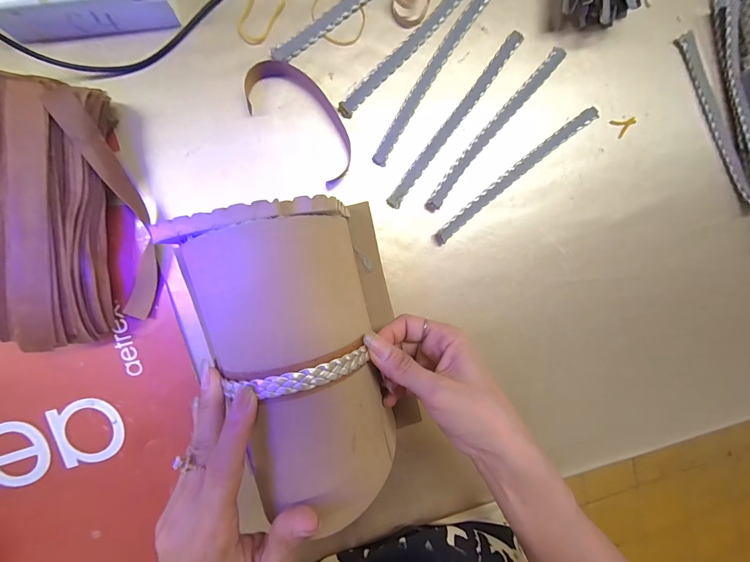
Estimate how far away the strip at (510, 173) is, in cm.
31.3
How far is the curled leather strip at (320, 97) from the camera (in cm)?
28.8
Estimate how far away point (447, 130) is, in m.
0.303
